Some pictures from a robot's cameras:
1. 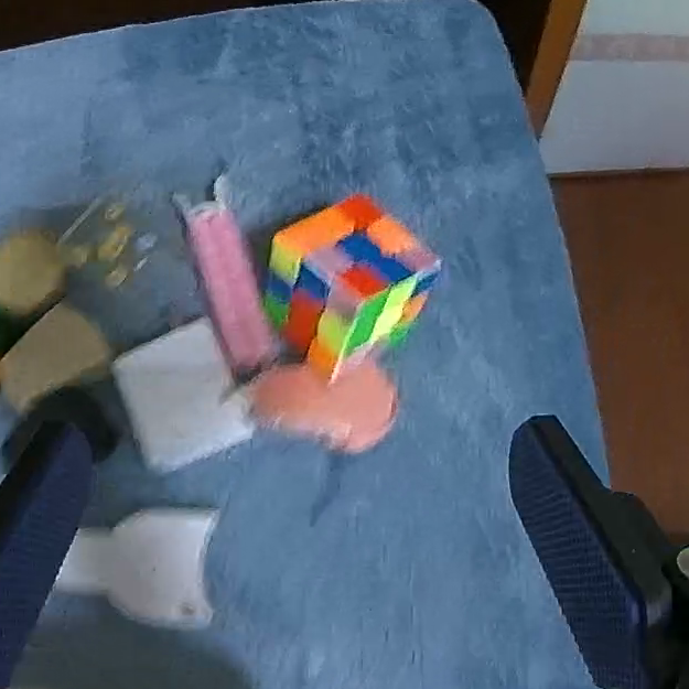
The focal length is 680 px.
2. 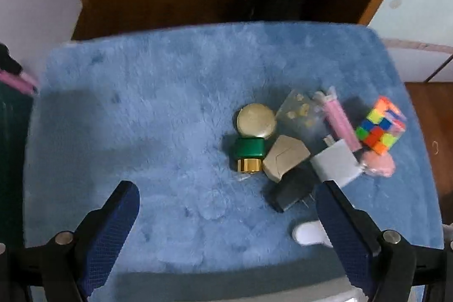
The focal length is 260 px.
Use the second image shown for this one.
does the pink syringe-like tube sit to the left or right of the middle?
right
